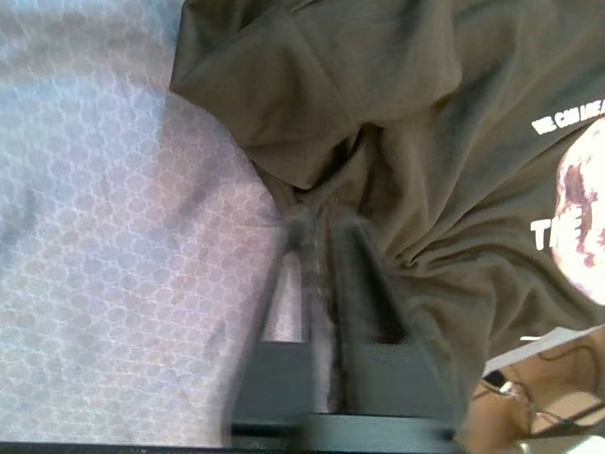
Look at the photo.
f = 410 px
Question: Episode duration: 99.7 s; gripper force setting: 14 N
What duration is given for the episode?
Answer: 99.7 s

Question: Estimate depth: the spot at (171, 238). Roughly is fine. Don't use digits.
Answer: Eighteen centimetres

Question: How far off is the garment at (453, 126) from the spot at (191, 229)? Roughly is fine. Don't use digits.
Answer: Fourteen centimetres

Question: How far back from the lens is the spot at (137, 161)? Roughly is fine. Don't use digits.
Answer: Seventeen centimetres

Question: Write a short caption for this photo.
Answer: Gripper at a dark printed shirt

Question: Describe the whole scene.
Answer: A blurred gripper points at a crumpled, dark olive-brown garment with white lettering and a pale round print. The garment lies on a light surface with a honeycomb-like pattern. Some dark cables show against a brown area in the lower right corner.

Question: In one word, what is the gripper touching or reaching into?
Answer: Fabric

Question: closest to cam between the garment at (453, 126) and the spot at (339, 51)?
Answer: The spot at (339, 51)

